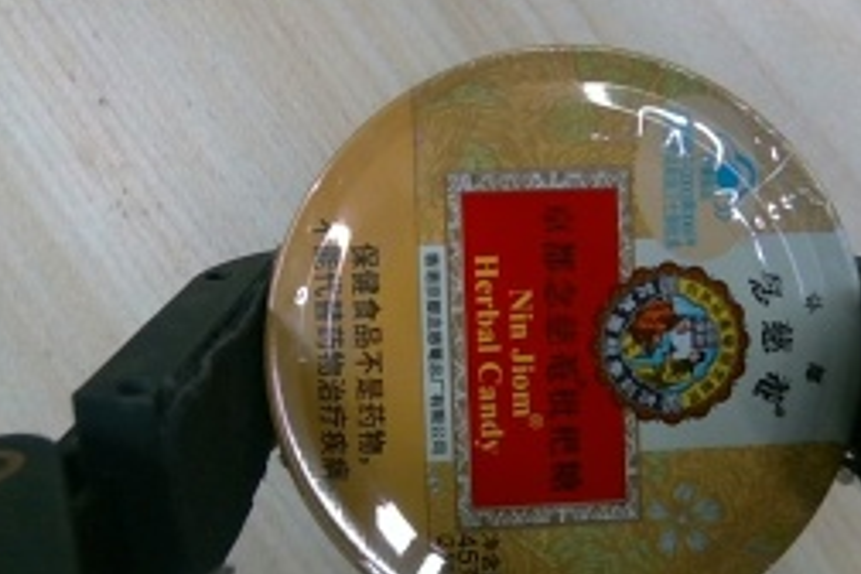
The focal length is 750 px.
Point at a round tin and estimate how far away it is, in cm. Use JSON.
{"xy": [565, 333], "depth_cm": 7.3}
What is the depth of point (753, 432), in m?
0.075
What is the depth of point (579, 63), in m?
0.074
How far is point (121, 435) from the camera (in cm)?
6.0
